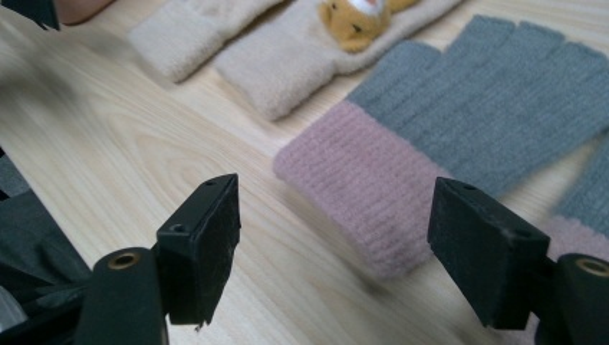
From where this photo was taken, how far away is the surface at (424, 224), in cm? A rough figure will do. 12
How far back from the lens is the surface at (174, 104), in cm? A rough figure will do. 22
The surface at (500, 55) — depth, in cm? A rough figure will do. 16
